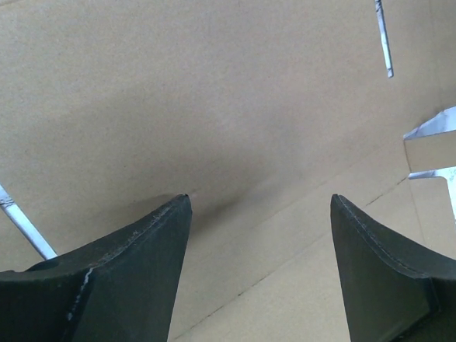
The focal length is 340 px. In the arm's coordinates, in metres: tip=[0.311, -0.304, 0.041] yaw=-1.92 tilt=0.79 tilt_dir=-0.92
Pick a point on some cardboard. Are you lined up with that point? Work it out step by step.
Cardboard: at (254, 85)
Spot straight below the gripper: (236, 187)
Gap right in the picture: about 0.009 m
Gap up in the picture: about 0.050 m
Picture right, in the arm's axes = (cos(yaw), sin(yaw)) = (cos(-1.92), sin(-1.92)) = (-0.342, -0.940)
Picture up, in the arm's axes = (-sin(yaw), cos(yaw)) = (0.940, -0.342)
Move = gap right * picture right + gap up * picture up = 0.009 * (-0.342, -0.940) + 0.050 * (0.940, -0.342) = (0.044, -0.026) m
New position = tip + move = (0.311, -0.304) + (0.044, -0.026) = (0.355, -0.330) m
Length of the move = sqrt(0.044^2 + (-0.026)^2) = 0.051 m
Lined up (within 0.02 m)? 0.051 >= 0.02, so no
